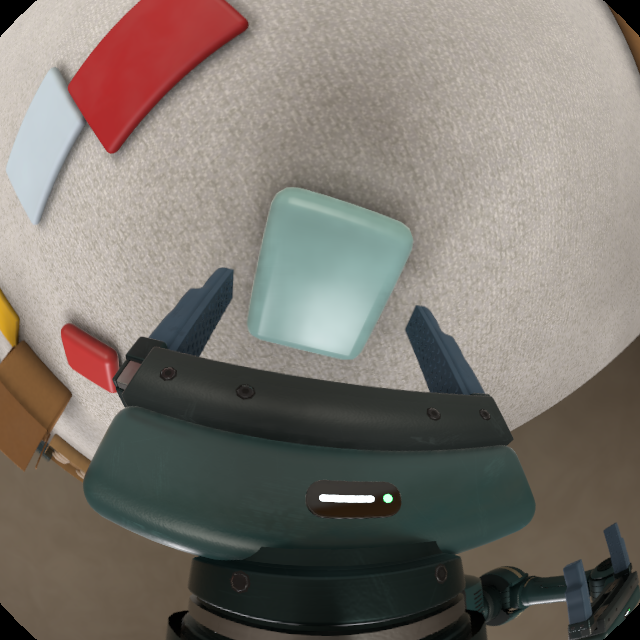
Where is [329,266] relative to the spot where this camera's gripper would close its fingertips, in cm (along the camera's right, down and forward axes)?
(0.2, -1.9, -0.5)

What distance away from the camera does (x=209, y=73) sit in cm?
9.7

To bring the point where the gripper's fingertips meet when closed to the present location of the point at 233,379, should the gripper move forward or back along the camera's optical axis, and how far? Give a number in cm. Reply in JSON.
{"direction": "back", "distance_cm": 9.2}

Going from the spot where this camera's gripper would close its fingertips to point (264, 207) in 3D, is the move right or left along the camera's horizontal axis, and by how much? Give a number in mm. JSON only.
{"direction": "left", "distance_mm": 39}

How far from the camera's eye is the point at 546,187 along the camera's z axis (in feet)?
0.418

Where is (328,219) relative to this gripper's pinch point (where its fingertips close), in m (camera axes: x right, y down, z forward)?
(0.002, -0.043, -0.020)

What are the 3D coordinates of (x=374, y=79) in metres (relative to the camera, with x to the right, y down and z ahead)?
(0.032, -0.143, 0.103)

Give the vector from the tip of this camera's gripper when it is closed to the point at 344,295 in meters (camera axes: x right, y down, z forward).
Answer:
(0.012, -0.003, 0.005)

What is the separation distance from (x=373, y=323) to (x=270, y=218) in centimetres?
9.5

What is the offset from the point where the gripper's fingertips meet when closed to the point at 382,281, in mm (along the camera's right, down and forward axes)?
(35, -12, -1)

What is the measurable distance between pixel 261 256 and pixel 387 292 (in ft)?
0.265

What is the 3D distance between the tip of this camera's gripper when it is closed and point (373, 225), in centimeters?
5.2

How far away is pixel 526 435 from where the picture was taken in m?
1.267

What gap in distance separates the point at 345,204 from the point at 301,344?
9.7 centimetres

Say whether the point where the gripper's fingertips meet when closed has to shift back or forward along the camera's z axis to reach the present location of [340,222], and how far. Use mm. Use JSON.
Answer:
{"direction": "back", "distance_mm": 19}

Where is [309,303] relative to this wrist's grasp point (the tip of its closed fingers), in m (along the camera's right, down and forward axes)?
(-0.010, 0.001, 0.009)

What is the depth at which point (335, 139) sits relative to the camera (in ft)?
0.417

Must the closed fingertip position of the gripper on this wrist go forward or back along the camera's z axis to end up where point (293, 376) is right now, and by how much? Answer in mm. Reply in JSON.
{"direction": "back", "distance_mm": 86}

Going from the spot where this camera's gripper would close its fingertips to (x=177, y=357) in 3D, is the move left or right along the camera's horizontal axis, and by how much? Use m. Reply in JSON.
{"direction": "left", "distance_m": 0.041}

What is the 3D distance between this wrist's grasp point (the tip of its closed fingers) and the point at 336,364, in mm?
89
